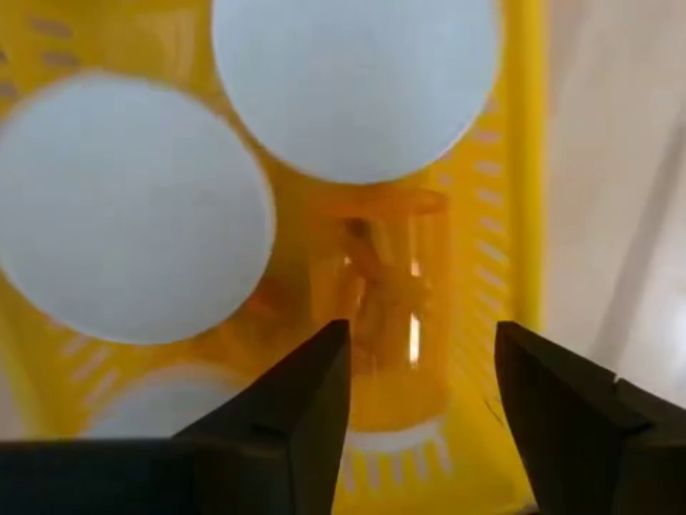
How far must I translate sideways so my jaws align with the yellow basket located at (0, 45)? Answer in a sentence. -> The lateral shift required before the jaws line up with the yellow basket located at (0, 45) is 11.1 cm to the left.
Along the tool's pointing axis, how far past the tip is the yellow basket located at (0, 45)? Answer in a sentence. -> Counting only the direction the gripper points, the yellow basket located at (0, 45) is ahead of the jaw tips by 3.6 cm.
